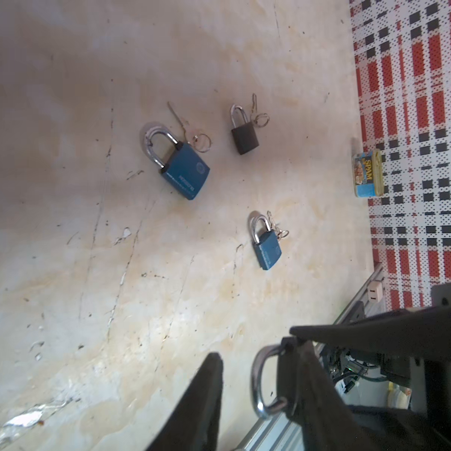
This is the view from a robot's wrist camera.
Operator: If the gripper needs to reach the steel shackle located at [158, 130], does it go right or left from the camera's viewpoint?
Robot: left
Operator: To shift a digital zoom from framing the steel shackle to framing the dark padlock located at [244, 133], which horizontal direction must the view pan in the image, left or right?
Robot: right
